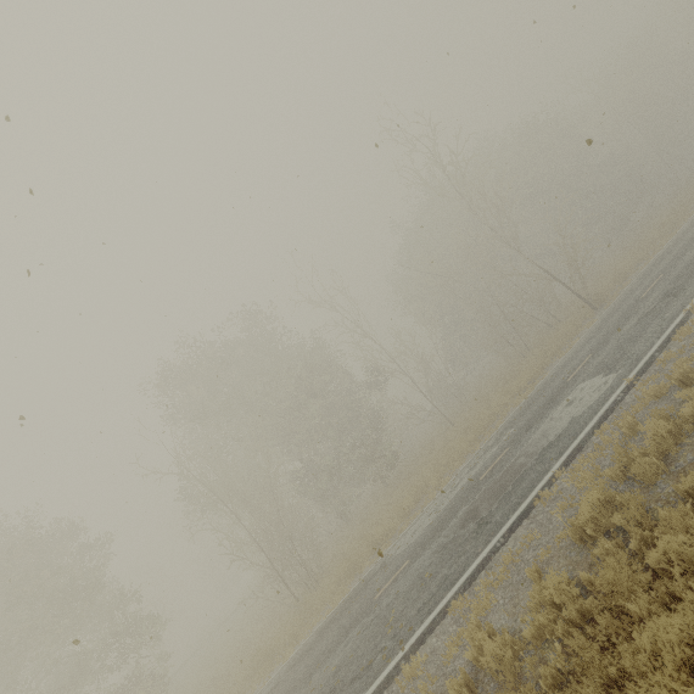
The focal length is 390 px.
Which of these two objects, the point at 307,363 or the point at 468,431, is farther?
the point at 307,363

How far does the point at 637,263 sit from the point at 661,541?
24562mm

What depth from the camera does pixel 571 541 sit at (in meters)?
7.24

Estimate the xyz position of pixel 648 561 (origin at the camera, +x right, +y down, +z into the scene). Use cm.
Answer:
(403, 289, 538)

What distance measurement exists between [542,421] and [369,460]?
15214mm

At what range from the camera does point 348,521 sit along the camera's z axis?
28.0 metres

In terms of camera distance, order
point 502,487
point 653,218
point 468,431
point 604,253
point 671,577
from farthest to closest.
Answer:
point 604,253
point 653,218
point 468,431
point 502,487
point 671,577

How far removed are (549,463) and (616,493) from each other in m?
3.28

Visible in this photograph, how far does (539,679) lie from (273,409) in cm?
2221

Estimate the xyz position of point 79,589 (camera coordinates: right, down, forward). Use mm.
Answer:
(-13757, 12464, 19442)

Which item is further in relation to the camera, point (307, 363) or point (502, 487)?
point (307, 363)

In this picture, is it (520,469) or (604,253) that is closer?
(520,469)

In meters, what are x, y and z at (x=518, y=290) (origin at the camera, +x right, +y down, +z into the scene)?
(11.62, -3.87, 27.14)

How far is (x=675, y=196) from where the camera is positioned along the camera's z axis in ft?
111

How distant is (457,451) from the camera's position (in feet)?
62.8

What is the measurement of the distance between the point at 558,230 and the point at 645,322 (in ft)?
34.5

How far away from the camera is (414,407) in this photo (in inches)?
1128

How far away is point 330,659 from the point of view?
1065 cm

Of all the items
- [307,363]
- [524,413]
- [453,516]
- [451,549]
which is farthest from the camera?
[307,363]

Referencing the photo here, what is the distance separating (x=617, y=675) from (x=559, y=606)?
65.5 inches

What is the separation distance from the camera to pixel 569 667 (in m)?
4.76
